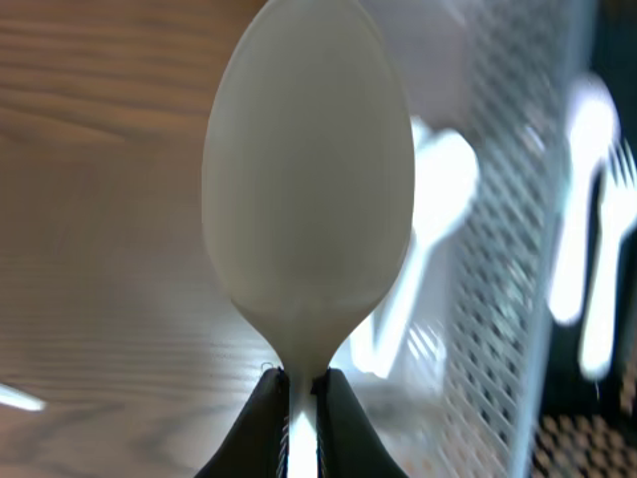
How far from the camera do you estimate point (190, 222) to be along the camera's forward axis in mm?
281

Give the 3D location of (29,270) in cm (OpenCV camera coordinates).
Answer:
(-19.2, 2.1, 27.5)

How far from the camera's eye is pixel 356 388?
0.312 meters

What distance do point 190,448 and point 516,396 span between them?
22.3cm

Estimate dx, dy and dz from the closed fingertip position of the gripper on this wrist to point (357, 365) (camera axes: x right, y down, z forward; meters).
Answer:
(0.033, 0.056, 0.214)

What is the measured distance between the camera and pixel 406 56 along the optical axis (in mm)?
275

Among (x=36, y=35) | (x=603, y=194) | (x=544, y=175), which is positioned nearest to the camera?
(x=544, y=175)

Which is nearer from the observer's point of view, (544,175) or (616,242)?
(544,175)

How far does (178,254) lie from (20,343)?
12.6cm

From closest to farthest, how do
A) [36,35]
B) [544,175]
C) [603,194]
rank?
[544,175]
[36,35]
[603,194]

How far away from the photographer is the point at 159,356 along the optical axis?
0.293 metres

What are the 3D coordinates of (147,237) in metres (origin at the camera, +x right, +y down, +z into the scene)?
(-0.113, -0.001, 0.279)

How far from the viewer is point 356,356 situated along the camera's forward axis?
0.307 m

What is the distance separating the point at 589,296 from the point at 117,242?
0.326 metres

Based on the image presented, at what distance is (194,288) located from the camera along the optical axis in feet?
0.945

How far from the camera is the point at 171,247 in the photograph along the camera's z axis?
282 mm

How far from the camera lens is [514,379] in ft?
0.767

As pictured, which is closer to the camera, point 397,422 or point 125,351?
point 125,351

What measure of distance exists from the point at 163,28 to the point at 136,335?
7.88 inches

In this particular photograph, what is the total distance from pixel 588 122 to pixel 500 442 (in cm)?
20.8

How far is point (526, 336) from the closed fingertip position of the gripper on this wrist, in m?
0.172

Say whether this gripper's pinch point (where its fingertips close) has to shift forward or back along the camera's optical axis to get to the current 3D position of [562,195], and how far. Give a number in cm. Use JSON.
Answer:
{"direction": "forward", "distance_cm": 10.9}

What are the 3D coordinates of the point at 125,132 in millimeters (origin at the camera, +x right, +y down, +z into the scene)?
(-123, -68, 267)

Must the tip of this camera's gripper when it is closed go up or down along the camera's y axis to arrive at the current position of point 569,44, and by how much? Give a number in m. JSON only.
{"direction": "up", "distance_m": 0.121}

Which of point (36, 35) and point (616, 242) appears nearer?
point (36, 35)

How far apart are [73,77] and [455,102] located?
0.242 meters

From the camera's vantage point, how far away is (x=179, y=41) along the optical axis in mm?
262
